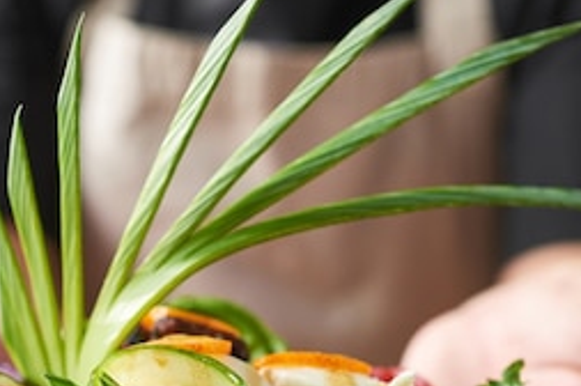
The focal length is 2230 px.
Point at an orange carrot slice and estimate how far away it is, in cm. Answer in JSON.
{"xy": [315, 361], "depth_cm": 70.8}
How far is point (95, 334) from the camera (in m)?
0.69
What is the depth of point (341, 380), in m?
0.70
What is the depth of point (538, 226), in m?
1.02
